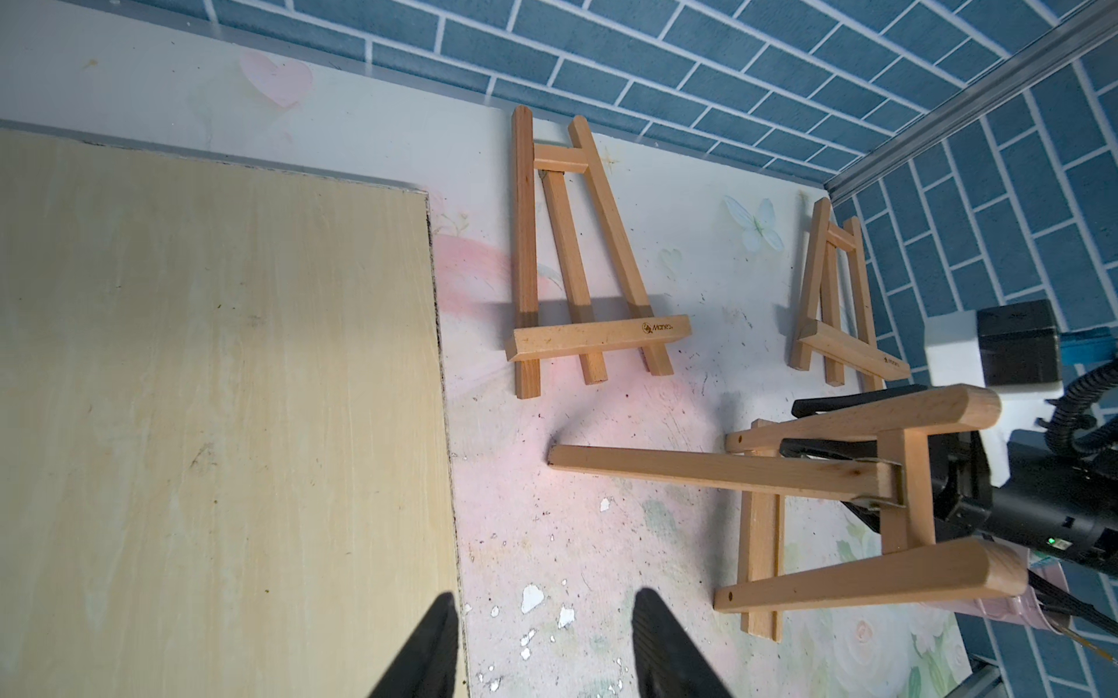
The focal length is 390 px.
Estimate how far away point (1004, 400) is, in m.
0.186
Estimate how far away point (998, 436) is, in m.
0.202
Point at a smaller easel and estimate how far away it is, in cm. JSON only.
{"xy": [587, 338], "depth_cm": 34.9}
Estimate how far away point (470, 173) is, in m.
0.393
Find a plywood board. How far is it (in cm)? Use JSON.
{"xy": [227, 522], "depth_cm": 24.4}
